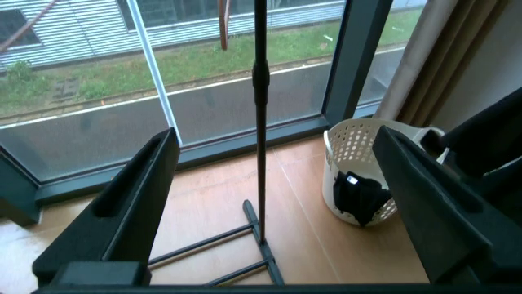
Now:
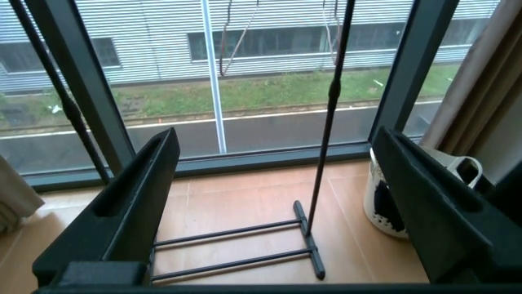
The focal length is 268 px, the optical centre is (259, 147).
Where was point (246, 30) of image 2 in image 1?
out of view
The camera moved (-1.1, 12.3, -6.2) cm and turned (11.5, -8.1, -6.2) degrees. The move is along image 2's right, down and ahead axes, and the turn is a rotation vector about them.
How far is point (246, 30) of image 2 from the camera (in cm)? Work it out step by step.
Same point in image 1: out of view, so can't triangulate
Depth ≈ 91.7 cm
